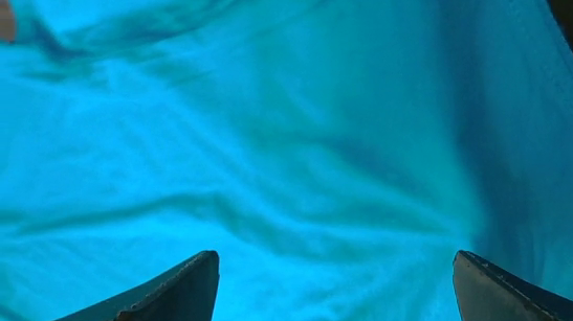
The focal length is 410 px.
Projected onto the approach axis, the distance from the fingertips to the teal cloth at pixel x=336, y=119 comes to 5.0 cm.
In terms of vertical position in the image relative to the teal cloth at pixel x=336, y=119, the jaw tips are further down.
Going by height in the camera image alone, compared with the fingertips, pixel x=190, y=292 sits lower.
